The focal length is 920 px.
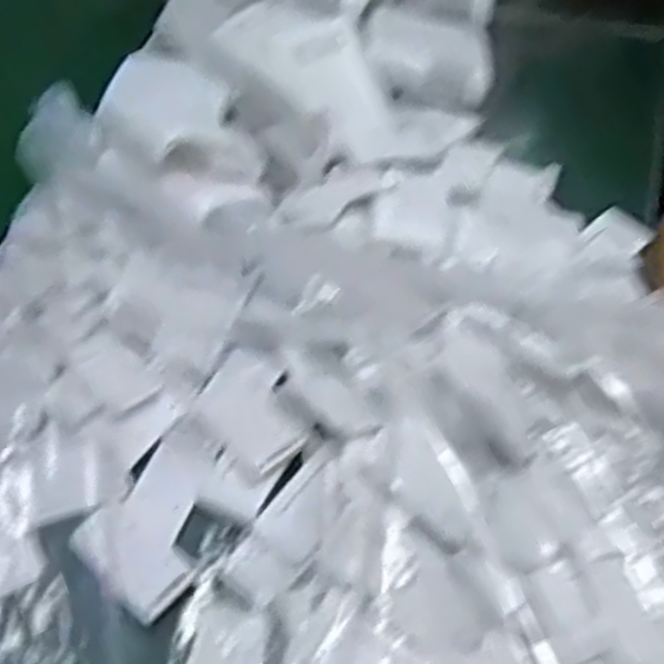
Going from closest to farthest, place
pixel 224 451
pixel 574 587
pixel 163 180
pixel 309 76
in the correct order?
pixel 574 587, pixel 224 451, pixel 163 180, pixel 309 76

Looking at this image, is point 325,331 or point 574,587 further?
point 325,331

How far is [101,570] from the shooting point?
36.2 centimetres

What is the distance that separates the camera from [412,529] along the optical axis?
0.356 metres

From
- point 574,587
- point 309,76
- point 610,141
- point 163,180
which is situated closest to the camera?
point 574,587

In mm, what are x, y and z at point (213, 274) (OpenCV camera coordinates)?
(-59, -29, 457)

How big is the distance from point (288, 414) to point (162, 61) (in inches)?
11.22

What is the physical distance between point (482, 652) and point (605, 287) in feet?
0.678

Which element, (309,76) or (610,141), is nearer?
(309,76)

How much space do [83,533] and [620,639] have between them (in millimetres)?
209

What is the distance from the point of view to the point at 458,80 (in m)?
0.573

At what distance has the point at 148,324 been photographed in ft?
1.470

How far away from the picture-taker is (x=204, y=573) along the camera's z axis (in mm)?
372

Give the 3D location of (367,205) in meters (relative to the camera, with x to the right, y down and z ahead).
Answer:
(0.018, -0.065, 0.482)

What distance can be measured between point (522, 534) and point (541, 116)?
1.612 feet

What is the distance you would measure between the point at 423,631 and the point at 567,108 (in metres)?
0.521

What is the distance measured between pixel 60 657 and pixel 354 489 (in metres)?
0.130

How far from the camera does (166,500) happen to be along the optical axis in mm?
391

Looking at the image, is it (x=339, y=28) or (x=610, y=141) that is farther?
(x=610, y=141)

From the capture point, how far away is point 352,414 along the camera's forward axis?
16.00 inches

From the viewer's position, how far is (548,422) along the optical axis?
371 mm

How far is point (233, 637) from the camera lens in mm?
353

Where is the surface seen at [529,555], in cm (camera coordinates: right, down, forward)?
(7.1, 8.2, 34.0)
